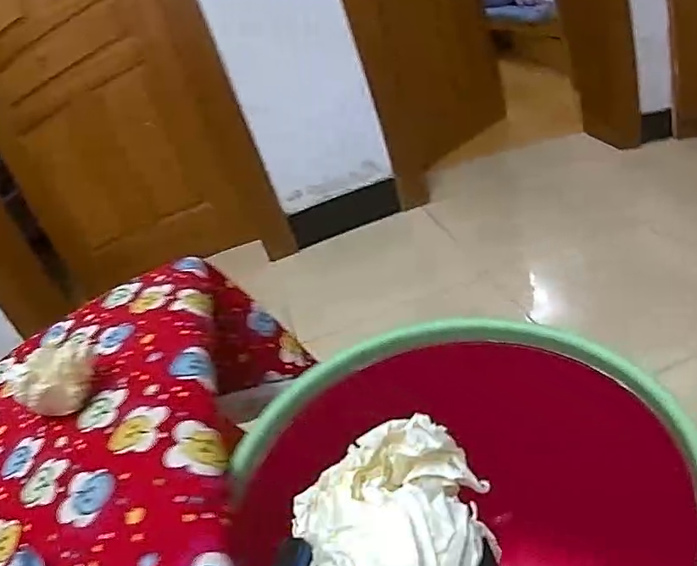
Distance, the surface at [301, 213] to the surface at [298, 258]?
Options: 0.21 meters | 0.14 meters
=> 0.14 meters
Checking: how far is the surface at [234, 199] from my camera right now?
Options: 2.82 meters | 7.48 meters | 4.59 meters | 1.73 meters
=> 1.73 meters
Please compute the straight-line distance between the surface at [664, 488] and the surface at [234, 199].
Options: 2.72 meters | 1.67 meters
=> 1.67 meters
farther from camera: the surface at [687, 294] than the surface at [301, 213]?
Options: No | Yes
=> No
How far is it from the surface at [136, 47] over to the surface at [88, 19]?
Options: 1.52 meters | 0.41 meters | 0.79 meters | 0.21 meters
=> 0.21 meters
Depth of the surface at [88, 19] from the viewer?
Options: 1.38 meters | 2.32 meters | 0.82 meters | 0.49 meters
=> 1.38 meters
